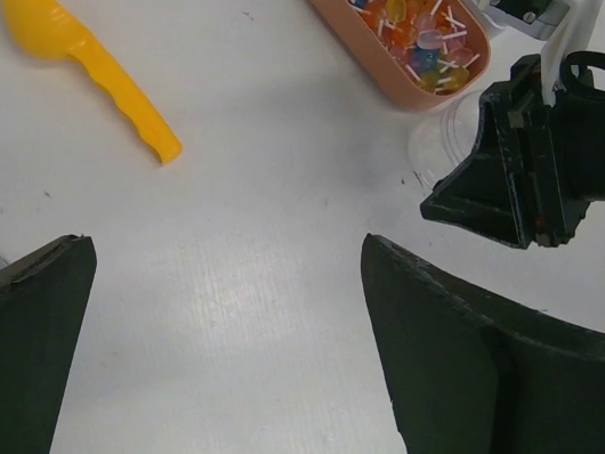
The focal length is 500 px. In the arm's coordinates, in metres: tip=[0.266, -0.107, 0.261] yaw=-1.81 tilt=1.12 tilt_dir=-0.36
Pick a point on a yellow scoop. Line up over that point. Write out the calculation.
Yellow scoop: at (49, 32)
Spot straight below the gripper: (148, 279)
Gap right in the picture ≈ -0.086 m
Gap up in the picture ≈ 0.178 m
Picture right, in the arm's axes = (cos(yaw), sin(yaw)) = (cos(-1.81), sin(-1.81)) = (-0.237, -0.972)
Picture up, in the arm's axes = (-sin(yaw), cos(yaw)) = (0.972, -0.237)
Move = gap right * picture right + gap up * picture up = -0.086 * (-0.237, -0.972) + 0.178 * (0.972, -0.237) = (0.193, 0.041) m
Goal = tip + move = (0.266, -0.107) + (0.193, 0.041) = (0.459, -0.066) m
Length of the move = sqrt(0.193^2 + 0.041^2) = 0.197 m
Lined up already (within 0.02 m)? 0.197 >= 0.02, so no
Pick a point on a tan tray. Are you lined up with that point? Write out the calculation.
Tan tray: at (395, 82)
Spot straight below the gripper: (148, 279)
Gap right in the picture ≈ 0.205 m
Gap up in the picture ≈ 0.175 m
Picture right, in the arm's axes = (cos(yaw), sin(yaw)) = (cos(-1.81), sin(-1.81)) = (-0.237, -0.972)
Picture up, in the arm's axes = (-sin(yaw), cos(yaw)) = (0.972, -0.237)
Move = gap right * picture right + gap up * picture up = 0.205 * (-0.237, -0.972) + 0.175 * (0.972, -0.237) = (0.122, -0.241) m
Goal = tip + move = (0.266, -0.107) + (0.122, -0.241) = (0.388, -0.348) m
Length of the move = sqrt(0.122^2 + (-0.241)^2) = 0.270 m
Lined up (within 0.02 m)? 0.270 >= 0.02, so no
